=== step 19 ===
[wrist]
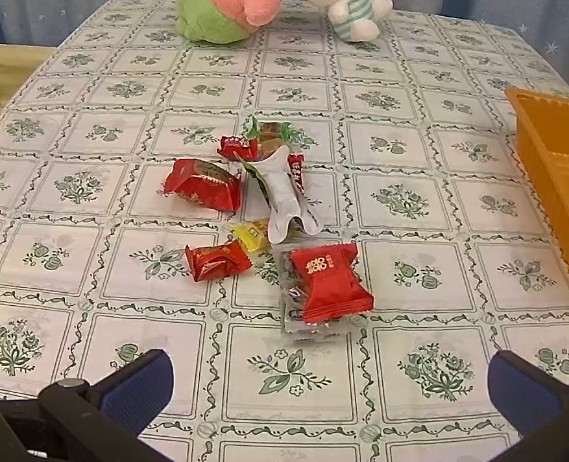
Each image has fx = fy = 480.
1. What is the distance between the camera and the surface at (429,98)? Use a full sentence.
Measured from the camera, the surface at (429,98) is 22.1 inches away.
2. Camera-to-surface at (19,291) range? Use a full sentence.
The photo places the surface at (19,291) at a depth of 13.1 inches.
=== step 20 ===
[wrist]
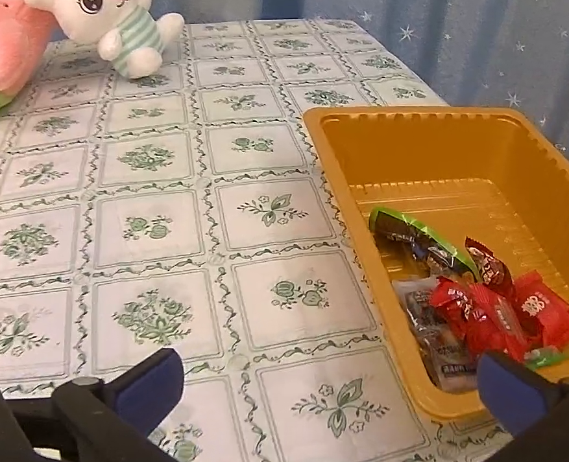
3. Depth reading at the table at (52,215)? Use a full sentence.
From the lens, the table at (52,215) is about 14.3 inches away.
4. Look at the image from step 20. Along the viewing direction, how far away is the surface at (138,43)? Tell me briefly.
The depth at the surface at (138,43) is 20.0 inches.
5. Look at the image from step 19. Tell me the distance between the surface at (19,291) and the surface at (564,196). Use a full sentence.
As the crow flies, the surface at (19,291) to the surface at (564,196) is 17.3 inches.
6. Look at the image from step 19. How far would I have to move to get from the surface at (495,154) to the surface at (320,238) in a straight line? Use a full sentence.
In the real scene, the surface at (495,154) and the surface at (320,238) are separated by 9.6 inches, point to point.
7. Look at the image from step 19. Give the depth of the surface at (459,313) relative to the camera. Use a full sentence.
The surface at (459,313) lies at roughly 13.4 inches from the camera.
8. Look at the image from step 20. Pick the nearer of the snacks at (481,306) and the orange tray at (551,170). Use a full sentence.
In the comparison between the snacks at (481,306) and the orange tray at (551,170), the closer to the camera is the snacks.
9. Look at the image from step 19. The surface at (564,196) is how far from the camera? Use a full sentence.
The distance from the camera to the surface at (564,196) is 13.8 inches.
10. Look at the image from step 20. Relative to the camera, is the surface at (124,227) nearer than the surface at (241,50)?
yep
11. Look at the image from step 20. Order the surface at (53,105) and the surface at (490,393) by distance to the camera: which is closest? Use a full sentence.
Looking at the surface at (53,105) and the surface at (490,393), the camera sits closer to the surface at (490,393).
